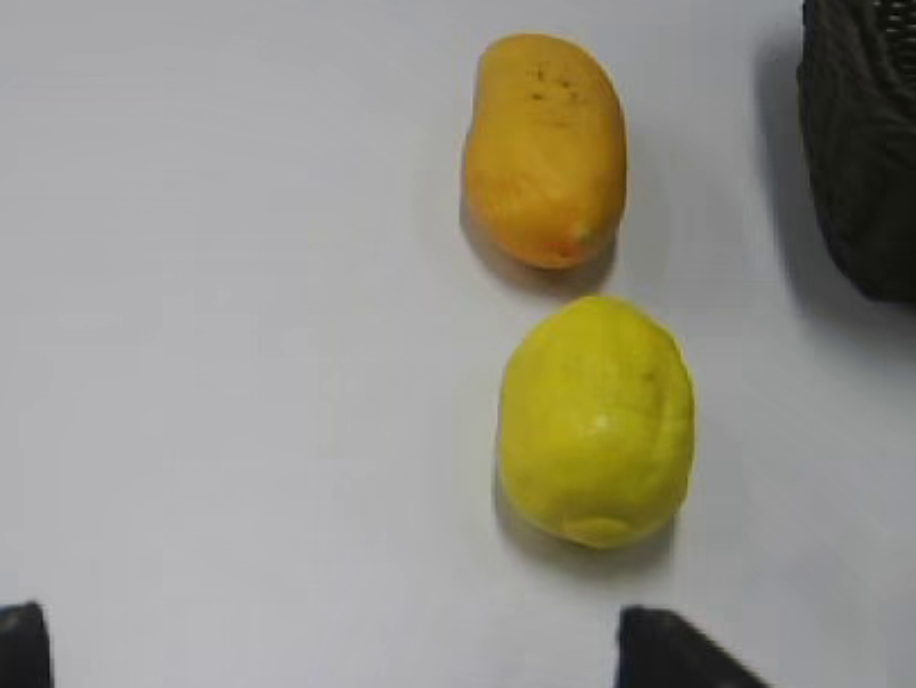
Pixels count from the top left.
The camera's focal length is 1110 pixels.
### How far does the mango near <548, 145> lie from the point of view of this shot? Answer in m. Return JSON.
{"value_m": 0.43}

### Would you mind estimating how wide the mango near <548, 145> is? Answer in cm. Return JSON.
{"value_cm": 7}

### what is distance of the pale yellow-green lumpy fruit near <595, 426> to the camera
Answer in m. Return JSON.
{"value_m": 0.35}

